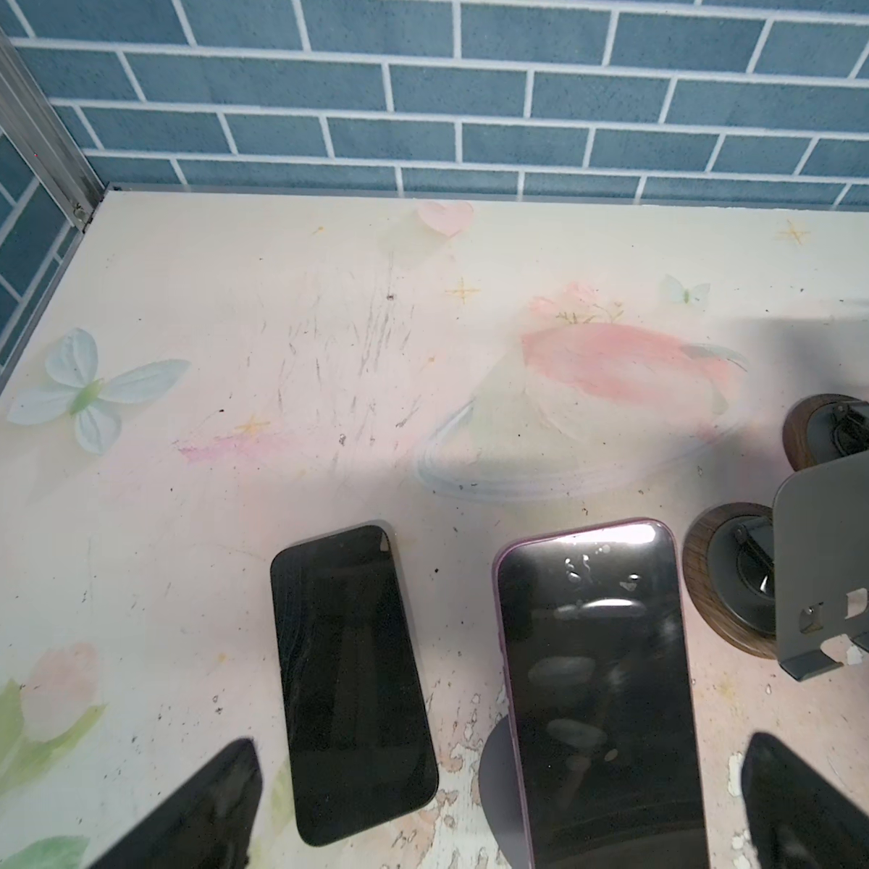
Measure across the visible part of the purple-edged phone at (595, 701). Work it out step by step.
Actual size ≈ 7.0 cm
Opposite edges: (510, 711), (690, 692)
Size in pixels = sqrt((690 - 510)^2 + (711 - 692)^2) = 181 px
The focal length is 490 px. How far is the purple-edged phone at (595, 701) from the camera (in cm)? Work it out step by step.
Depth = focal length * actual size / size in pixels = 490 * 7.0 / 181 = 19.0 cm
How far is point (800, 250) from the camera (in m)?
0.464
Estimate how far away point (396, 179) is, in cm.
50.2
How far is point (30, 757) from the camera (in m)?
0.256
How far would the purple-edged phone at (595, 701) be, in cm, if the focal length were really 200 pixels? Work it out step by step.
Depth = focal length * actual size / size in pixels = 200 * 7.0 / 181 = 7.7 cm
